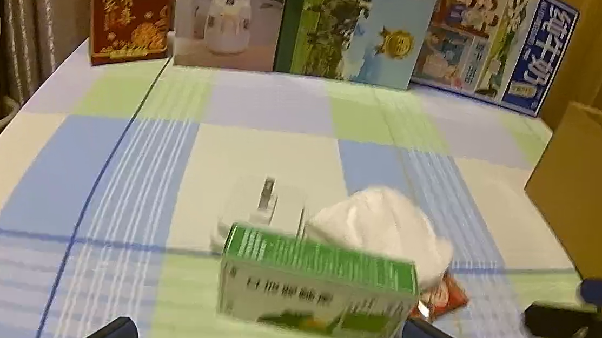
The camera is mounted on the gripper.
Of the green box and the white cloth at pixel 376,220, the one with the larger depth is the white cloth.
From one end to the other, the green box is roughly 11.1 centimeters.
